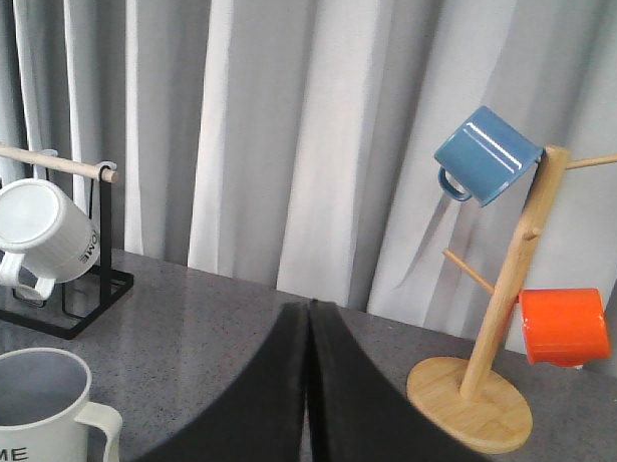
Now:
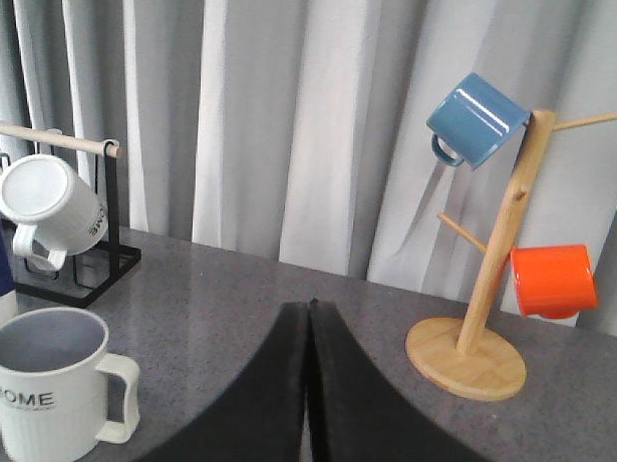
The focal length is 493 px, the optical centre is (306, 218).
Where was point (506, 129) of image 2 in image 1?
[518, 166]
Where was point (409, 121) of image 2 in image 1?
[415, 153]
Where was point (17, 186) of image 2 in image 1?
[7, 212]
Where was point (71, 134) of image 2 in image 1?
[68, 154]
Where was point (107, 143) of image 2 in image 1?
[103, 167]
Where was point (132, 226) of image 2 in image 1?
[127, 249]
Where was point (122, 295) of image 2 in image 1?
[112, 324]
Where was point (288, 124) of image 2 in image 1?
[290, 150]
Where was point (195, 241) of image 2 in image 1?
[190, 265]
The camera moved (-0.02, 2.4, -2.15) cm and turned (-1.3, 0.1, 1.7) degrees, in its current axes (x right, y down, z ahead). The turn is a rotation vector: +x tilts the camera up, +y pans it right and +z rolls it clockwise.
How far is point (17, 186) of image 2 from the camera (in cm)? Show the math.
Same point in image 1: (7, 212)
Lens distortion: small
Without the rotation = (7, 212) rotated by (1.3, -0.1, -1.7) degrees = (6, 210)
Shift in y = 210 − 186 = 24 px
Pixels from centre = 210 − 218 = -8 px
Depth = (focal length × move down − pixels from centre × move ahead) / shift = (493 × 2.4 − (-8) × (-2.15)) / 24 = (1183.2 − 17.2) / 24 = 1166 / 24 = 48.6 cm
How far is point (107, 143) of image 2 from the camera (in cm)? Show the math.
Same point in image 1: (103, 167)
Lens distortion: small
Without the rotation = (103, 167) rotated by (1.3, -0.1, -1.7) degrees = (100, 162)
Shift in y = 162 − 143 = 19 px
Pixels from centre = 162 − 218 = -56 px
Depth = (focal length × move down − pixels from centre × move ahead) / shift = (493 × 2.4 − (-56) × (-2.15)) / 19 = (1183.2 − 120.4) / 19 = 1062.8 / 19 = 55.9 cm
